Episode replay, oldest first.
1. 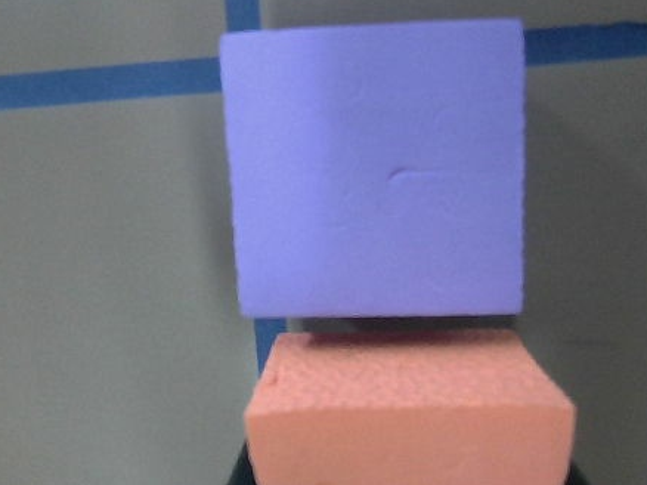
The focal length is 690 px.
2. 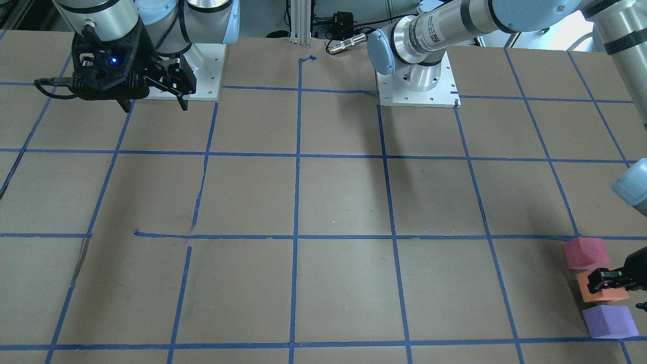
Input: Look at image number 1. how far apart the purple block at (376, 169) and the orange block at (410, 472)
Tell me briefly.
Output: Just about 5.9 cm.
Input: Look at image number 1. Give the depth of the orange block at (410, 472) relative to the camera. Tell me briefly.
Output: Somewhere near 12.6 cm.
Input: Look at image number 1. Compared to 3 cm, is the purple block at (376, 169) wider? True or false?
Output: true
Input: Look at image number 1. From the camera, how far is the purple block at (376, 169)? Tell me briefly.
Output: Around 13.9 cm.
